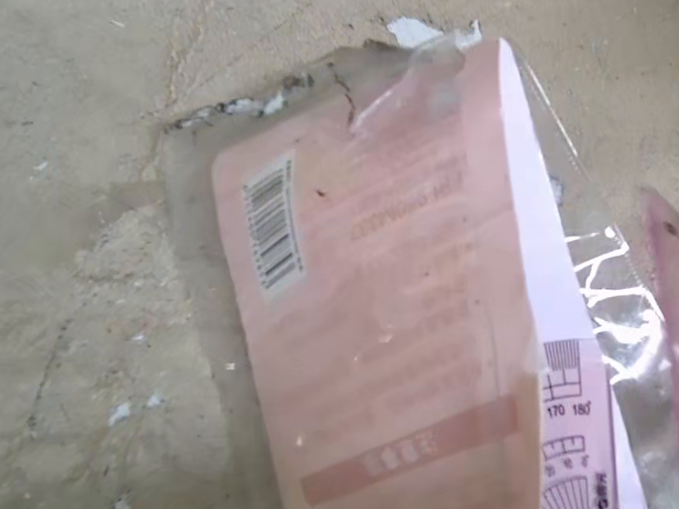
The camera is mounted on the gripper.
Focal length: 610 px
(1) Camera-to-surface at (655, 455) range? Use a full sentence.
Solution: Relative to the camera, the surface at (655, 455) sits at a depth of 146 millimeters.
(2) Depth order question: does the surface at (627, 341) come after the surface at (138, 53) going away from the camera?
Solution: No
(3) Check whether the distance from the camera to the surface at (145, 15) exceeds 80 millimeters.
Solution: Yes
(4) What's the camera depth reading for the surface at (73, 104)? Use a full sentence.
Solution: The depth at the surface at (73, 104) is 188 millimeters.
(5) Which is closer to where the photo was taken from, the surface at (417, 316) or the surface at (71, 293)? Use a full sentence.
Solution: Of the surface at (417, 316) and the surface at (71, 293), the one in front from the camera's view is the surface at (417, 316).
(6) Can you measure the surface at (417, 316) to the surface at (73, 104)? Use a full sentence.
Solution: In the real scene, the surface at (417, 316) and the surface at (73, 104) are separated by 117 millimeters, point to point.
